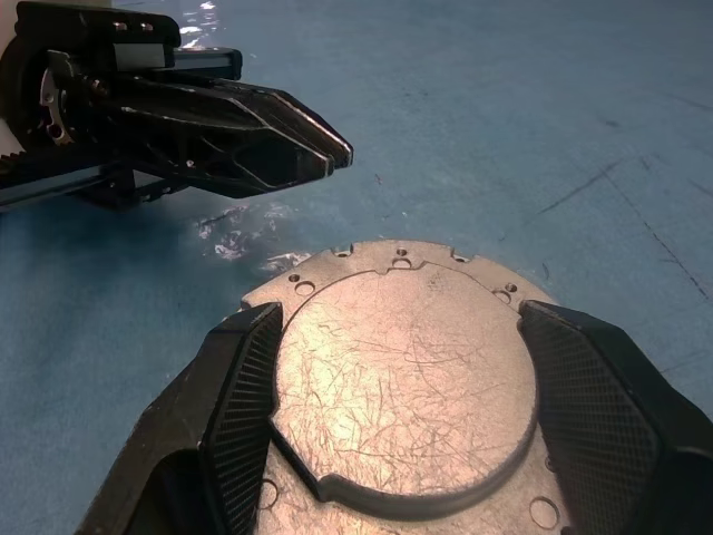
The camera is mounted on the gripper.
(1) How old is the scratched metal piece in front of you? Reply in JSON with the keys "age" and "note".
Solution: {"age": null, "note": "The photo can't show how old it is."}
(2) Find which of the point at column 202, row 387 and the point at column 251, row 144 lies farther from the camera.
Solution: The point at column 251, row 144
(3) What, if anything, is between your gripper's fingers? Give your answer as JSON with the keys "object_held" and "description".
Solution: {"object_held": null, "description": "No separate object is visible between the fingers, only the round metal plate that looks like part of the gripper"}
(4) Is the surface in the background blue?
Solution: Yes, the background surface is blue.
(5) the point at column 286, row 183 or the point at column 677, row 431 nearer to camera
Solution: The point at column 677, row 431
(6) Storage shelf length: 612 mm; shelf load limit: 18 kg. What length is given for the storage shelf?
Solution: 612 mm
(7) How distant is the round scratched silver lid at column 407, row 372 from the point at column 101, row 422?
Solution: 9.7 cm
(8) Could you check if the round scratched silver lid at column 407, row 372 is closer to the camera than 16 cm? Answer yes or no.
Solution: Yes
